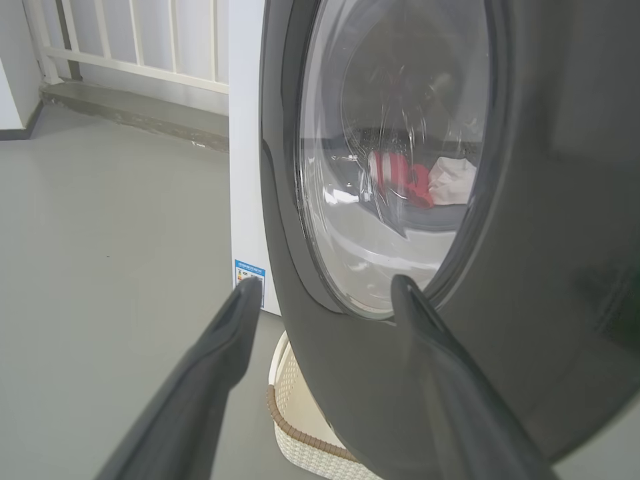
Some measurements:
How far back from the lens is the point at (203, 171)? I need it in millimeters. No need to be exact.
approximately 1197 mm
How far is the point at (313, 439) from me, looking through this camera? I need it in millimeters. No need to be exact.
approximately 383 mm
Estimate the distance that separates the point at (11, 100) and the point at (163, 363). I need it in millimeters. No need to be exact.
approximately 1327 mm
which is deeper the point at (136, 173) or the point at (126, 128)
the point at (126, 128)
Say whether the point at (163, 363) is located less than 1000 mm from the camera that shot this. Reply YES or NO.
YES
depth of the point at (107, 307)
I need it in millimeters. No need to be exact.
approximately 670 mm
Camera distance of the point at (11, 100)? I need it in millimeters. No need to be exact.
approximately 1191 mm
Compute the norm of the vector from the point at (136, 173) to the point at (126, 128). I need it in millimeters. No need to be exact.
approximately 456 mm
